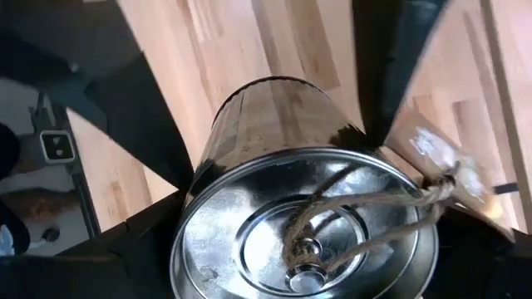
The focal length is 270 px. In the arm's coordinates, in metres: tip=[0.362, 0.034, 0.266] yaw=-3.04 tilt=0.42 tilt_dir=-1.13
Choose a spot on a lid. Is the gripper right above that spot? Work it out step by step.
Lid: pixel (228, 262)
Going straight down, the gripper lands at: (296, 195)
Gap right in the image: about -0.019 m
Gap up in the image: about -0.016 m
Image right, in the arm's axes = (cos(yaw), sin(yaw)) = (cos(-3.04), sin(-3.04)) = (-0.995, -0.101)
Image up, in the arm's axes = (-sin(yaw), cos(yaw)) = (0.101, -0.995)
Move = gap right * image right + gap up * image up = -0.019 * (-0.995, -0.101) + (-0.016) * (0.101, -0.995) = (0.017, 0.018) m
Target = tip + move = (0.362, 0.034) + (0.017, 0.018) = (0.379, 0.052) m
Distance to move = sqrt(0.017^2 + 0.018^2) = 0.025 m
Lined up (within 0.02 m)? 0.025 >= 0.02, so no
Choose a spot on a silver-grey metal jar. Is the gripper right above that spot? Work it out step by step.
Silver-grey metal jar: pixel (285, 140)
Going straight down, the gripper lands at: (296, 195)
Gap right in the image: about 0.000 m
Gap up in the image: about 0.020 m
Image right, in the arm's axes = (cos(yaw), sin(yaw)) = (cos(-3.04), sin(-3.04)) = (-0.995, -0.101)
Image up, in the arm's axes = (-sin(yaw), cos(yaw)) = (0.101, -0.995)
Move = gap right * image right + gap up * image up = 0.000 * (-0.995, -0.101) + 0.020 * (0.101, -0.995) = (0.002, -0.020) m
Target = tip + move = (0.362, 0.034) + (0.002, -0.020) = (0.364, 0.014) m
Distance to move = sqrt(0.002^2 + (-0.020)^2) = 0.02010 m
Lined up (within 0.02 m)? 0.02010 >= 0.02, so no
